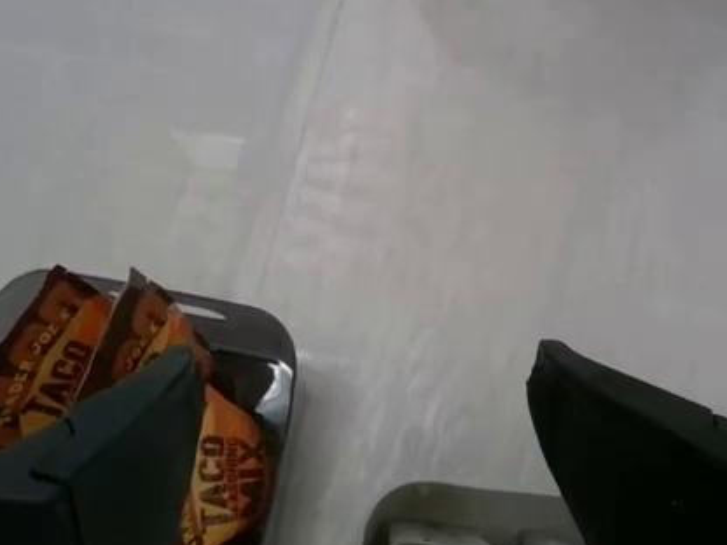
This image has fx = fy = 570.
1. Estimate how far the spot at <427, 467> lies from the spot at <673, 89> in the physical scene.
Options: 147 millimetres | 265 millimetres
265 millimetres
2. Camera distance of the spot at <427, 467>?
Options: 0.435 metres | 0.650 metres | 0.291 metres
0.291 metres
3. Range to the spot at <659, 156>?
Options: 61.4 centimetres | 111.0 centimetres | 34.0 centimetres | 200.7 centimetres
34.0 centimetres
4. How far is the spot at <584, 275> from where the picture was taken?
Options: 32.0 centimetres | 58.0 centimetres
32.0 centimetres
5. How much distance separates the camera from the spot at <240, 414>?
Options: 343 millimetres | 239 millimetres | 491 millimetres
239 millimetres
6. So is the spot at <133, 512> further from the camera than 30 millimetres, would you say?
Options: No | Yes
Yes
